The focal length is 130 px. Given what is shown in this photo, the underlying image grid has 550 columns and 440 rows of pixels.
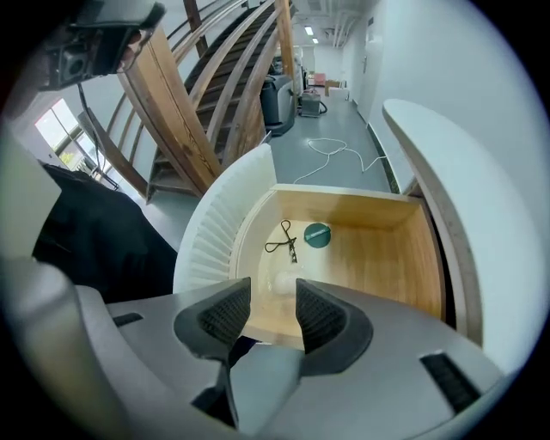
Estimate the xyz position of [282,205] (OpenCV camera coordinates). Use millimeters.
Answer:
(17, -24, 262)

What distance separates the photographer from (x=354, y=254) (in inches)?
9.65

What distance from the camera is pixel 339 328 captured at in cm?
5.5

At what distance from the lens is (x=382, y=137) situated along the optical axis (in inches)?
42.89

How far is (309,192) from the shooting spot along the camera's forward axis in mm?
218

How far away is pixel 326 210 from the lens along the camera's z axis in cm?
24.8

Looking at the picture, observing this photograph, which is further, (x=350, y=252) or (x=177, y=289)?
(x=350, y=252)

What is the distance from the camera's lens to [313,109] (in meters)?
1.698

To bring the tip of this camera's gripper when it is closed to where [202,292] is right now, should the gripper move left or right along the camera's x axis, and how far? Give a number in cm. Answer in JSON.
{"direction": "left", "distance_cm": 3.9}

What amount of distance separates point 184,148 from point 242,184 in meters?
0.464

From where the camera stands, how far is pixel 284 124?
145.7 cm

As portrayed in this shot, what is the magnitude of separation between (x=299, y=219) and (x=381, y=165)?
1.452m

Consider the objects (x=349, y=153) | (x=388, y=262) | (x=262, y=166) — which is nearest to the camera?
(x=262, y=166)

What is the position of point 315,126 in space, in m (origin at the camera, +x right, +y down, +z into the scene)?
(0.602, -1.311, 1.607)

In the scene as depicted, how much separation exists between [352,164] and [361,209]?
3.982 ft

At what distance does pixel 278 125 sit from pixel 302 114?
0.822 metres

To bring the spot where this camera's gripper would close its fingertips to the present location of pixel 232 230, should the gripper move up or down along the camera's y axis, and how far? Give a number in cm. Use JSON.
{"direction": "up", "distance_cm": 3.5}

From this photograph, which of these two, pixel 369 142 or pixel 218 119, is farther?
pixel 369 142

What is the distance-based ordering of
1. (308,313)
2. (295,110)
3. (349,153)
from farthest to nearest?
(295,110)
(349,153)
(308,313)

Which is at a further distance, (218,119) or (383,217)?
(218,119)

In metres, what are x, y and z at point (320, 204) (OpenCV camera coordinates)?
(0.087, -0.025, 0.236)

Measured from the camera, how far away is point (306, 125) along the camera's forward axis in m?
1.665

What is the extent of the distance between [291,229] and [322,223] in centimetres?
7.1

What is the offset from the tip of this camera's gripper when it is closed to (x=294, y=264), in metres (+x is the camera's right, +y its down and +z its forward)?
(0.048, 0.041, 0.145)

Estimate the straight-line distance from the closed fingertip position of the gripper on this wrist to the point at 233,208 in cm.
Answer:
10.0

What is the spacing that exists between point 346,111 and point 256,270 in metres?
3.154

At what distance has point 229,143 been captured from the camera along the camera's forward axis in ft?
2.916
